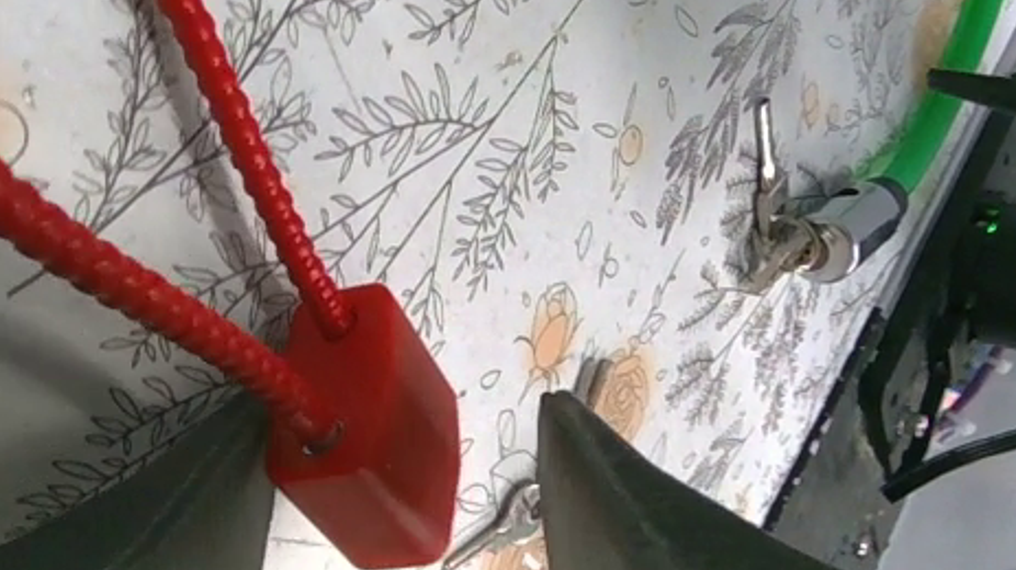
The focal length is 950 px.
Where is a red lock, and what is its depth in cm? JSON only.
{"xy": [367, 483], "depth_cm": 13.9}
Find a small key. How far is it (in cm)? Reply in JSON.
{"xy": [516, 520], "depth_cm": 20.8}
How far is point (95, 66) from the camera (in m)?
0.121
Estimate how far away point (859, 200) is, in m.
0.288
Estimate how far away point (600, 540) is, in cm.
9.7
